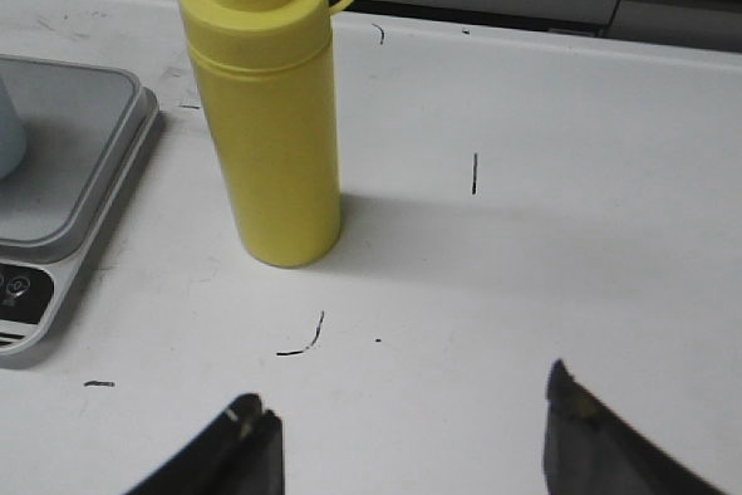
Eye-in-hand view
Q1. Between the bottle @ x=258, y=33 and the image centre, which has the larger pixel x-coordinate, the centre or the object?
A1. The centre.

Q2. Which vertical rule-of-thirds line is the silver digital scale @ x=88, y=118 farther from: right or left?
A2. Right.

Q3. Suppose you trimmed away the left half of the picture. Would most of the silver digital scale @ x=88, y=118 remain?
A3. No.

